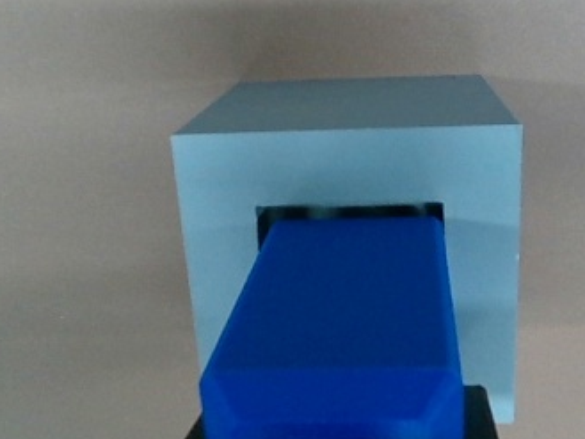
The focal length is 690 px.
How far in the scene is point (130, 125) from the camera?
0.869 ft

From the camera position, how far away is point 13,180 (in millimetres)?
279

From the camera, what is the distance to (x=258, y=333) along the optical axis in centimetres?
13.7

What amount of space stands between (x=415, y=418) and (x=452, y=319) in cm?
2.6

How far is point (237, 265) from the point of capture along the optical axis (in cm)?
19.3

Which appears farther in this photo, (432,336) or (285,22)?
(285,22)

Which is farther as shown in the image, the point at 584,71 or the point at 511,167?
the point at 584,71

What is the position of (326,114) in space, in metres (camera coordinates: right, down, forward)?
(0.010, -0.030, 0.193)

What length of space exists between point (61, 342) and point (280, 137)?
0.169 m

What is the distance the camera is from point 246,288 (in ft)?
0.500

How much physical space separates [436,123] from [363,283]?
51 millimetres

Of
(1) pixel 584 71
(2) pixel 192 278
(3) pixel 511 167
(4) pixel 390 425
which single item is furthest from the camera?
(1) pixel 584 71

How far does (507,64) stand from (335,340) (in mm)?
148

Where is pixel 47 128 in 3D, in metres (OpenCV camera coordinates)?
(-0.090, -0.034, 0.269)

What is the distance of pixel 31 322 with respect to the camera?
0.300 meters

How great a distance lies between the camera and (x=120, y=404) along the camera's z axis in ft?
1.017

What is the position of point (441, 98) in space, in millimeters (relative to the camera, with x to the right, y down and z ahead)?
(46, -37, 205)

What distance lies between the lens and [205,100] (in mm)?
258

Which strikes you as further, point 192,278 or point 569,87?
point 569,87

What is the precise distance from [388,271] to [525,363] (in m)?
0.153

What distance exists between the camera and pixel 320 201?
18.3cm

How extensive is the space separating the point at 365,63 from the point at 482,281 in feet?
0.324

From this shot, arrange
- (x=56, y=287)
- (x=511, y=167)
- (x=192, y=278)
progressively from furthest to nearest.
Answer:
(x=56, y=287)
(x=192, y=278)
(x=511, y=167)
